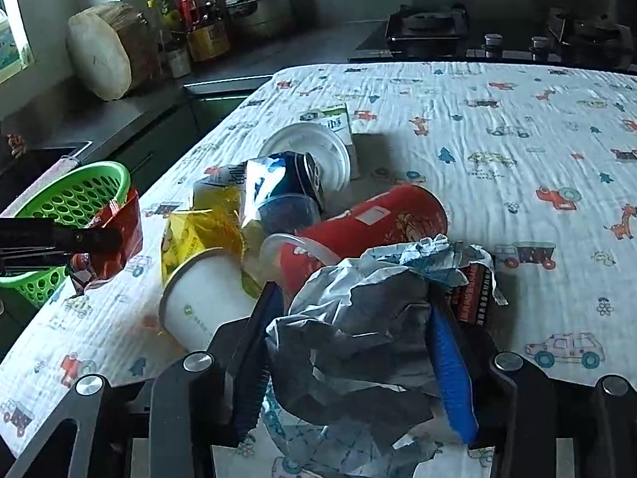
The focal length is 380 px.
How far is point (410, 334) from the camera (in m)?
0.105
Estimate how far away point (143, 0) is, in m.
0.962
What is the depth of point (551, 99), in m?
0.478
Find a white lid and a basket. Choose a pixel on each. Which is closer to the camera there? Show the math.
White lid: at (307, 138), depth ≈ 35.7 cm
Basket: at (87, 188), depth ≈ 52.8 cm
Compare the depths: 35.7 < 52.8
Closer: white lid
